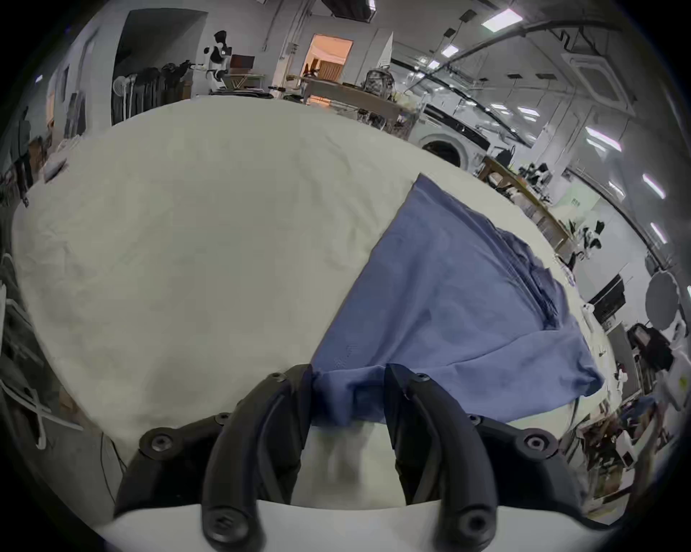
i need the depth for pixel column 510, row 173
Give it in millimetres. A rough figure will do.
about 1211 millimeters
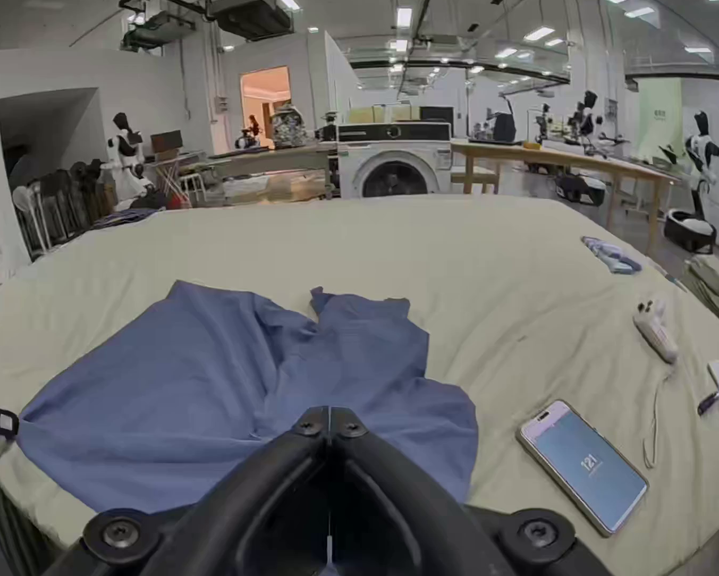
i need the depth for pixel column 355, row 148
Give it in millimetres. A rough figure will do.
about 1448 millimeters
